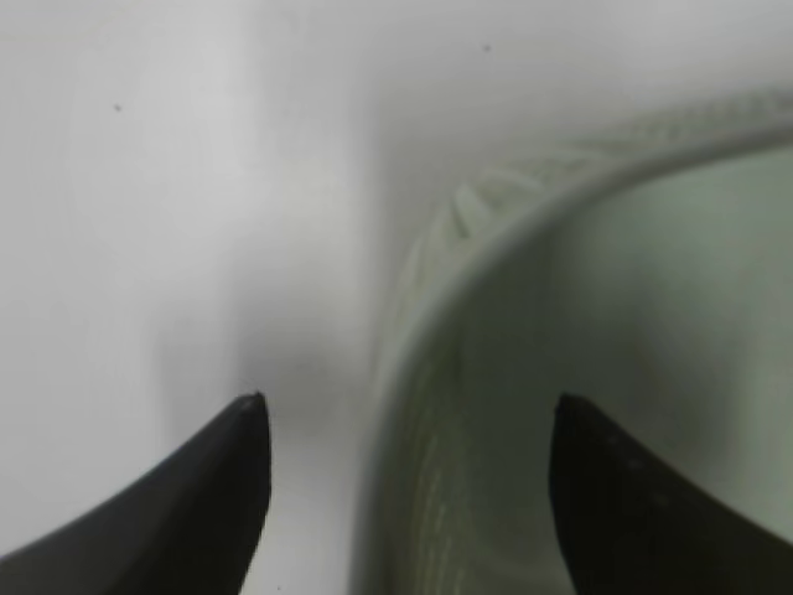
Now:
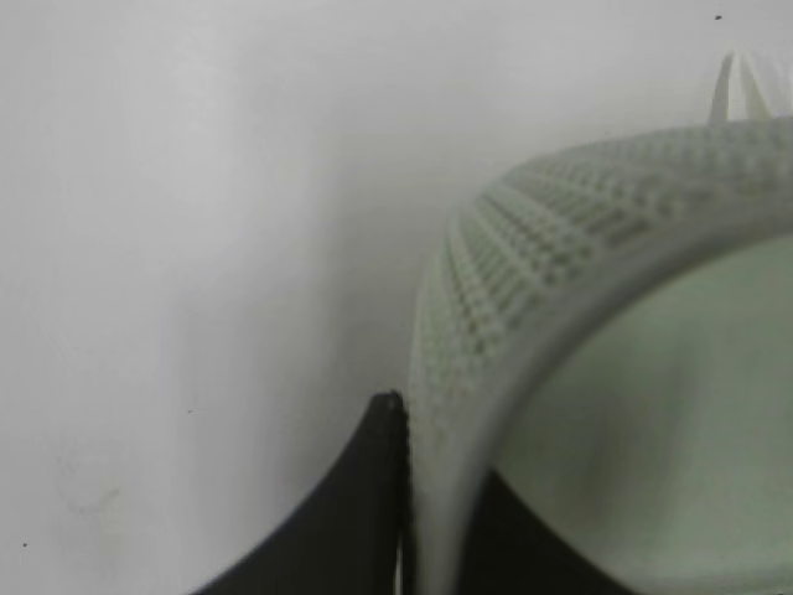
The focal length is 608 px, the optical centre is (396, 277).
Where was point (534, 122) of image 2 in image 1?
out of view
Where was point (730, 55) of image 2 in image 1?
out of view
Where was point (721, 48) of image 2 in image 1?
out of view
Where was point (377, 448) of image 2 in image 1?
on the gripper
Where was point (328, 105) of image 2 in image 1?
out of view
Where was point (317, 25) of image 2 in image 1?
out of view
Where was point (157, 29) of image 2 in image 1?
out of view
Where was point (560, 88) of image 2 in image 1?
out of view
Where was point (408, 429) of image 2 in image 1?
on the gripper
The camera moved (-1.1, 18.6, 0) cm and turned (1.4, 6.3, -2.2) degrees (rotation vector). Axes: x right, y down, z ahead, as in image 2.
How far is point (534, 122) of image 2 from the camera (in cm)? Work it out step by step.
Same point in image 1: out of view, so can't triangulate
Depth by eye ≈ 16.9 cm
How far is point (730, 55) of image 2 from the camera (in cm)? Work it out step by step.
Same point in image 1: out of view, so can't triangulate
Depth by eye ≈ 17.1 cm
